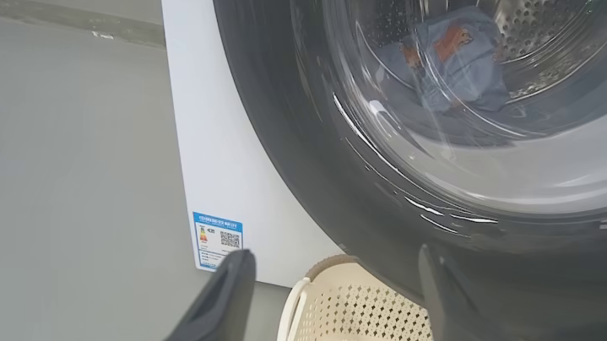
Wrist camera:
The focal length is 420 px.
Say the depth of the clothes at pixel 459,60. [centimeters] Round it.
42 centimeters

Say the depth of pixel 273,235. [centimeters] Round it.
51 centimeters

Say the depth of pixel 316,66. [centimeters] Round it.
36 centimeters

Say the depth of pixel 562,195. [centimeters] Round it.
39 centimeters

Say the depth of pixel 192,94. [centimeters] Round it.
42 centimeters

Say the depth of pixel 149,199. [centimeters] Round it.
68 centimeters

